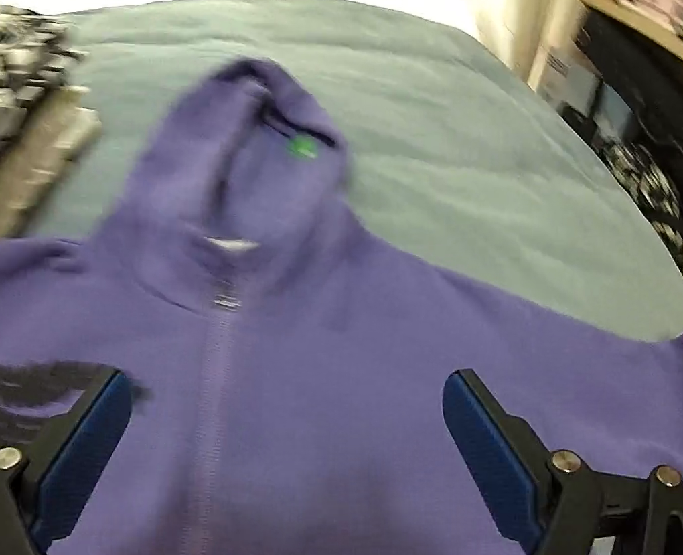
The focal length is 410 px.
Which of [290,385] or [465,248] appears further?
[465,248]

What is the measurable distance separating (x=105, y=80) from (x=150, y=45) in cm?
14.3

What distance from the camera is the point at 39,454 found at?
0.196 feet

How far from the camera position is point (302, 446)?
210 millimetres

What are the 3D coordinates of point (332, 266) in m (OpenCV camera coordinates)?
(-0.006, -0.008, 0.293)

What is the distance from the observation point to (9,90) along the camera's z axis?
0.21m

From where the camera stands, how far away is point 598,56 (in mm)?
735

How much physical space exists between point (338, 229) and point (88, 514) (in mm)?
250

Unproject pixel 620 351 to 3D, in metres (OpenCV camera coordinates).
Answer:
(0.246, 0.065, 0.296)

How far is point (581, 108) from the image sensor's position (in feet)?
2.87

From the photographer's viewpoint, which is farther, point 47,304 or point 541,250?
point 541,250

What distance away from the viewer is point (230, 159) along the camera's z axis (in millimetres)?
331

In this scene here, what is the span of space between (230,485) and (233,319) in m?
0.11

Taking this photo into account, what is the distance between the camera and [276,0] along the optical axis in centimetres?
80.2

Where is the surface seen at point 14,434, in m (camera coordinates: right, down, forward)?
(-0.185, 0.096, 0.171)

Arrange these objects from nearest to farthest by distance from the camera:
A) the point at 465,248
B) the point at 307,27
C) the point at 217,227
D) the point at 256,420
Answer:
the point at 256,420
the point at 217,227
the point at 465,248
the point at 307,27

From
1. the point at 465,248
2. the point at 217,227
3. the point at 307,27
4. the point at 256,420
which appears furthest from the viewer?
the point at 307,27

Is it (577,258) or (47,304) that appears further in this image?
(577,258)

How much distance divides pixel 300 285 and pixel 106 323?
0.438 feet

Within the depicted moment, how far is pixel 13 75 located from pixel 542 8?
45.36 inches

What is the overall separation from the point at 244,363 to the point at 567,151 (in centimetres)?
54.5

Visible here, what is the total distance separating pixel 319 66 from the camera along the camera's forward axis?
0.56m

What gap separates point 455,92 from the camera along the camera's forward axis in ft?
1.88
